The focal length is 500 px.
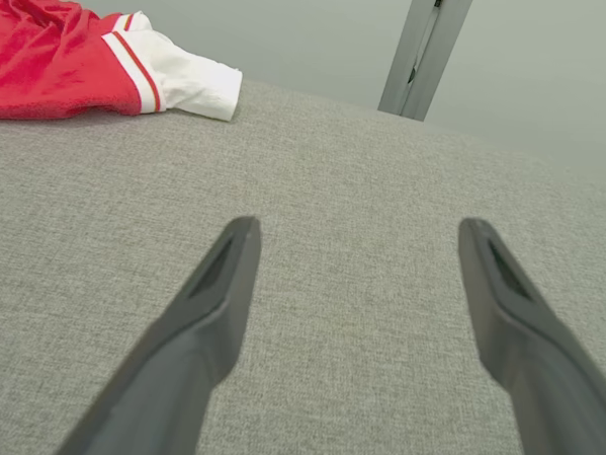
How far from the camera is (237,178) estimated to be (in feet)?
0.965

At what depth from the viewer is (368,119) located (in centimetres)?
42.2

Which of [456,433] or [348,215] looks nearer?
[456,433]

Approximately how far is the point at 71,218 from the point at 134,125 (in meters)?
0.096

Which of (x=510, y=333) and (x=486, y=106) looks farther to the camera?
(x=486, y=106)

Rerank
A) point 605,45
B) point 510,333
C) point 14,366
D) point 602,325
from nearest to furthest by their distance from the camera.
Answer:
point 510,333 → point 14,366 → point 602,325 → point 605,45

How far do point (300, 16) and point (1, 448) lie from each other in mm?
622

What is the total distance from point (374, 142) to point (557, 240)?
0.490ft

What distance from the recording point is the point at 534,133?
29.82 inches

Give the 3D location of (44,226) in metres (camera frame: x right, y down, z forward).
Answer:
(-0.120, -0.001, 0.238)

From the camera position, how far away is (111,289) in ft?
0.719

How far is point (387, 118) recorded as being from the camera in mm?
437

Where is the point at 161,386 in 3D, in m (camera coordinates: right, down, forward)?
(-0.019, 0.021, 0.068)

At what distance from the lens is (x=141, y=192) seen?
0.882ft

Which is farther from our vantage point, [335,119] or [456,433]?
[335,119]

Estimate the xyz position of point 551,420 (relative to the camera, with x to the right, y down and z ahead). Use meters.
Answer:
(0.033, 0.026, 0.064)

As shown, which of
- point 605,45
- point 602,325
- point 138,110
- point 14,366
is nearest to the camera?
point 14,366

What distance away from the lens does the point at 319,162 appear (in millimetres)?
328

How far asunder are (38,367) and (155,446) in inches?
5.90

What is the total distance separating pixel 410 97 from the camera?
734mm

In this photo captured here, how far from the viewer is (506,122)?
0.749 meters

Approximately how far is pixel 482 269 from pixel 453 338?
15.7cm

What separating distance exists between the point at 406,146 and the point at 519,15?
1.356 ft
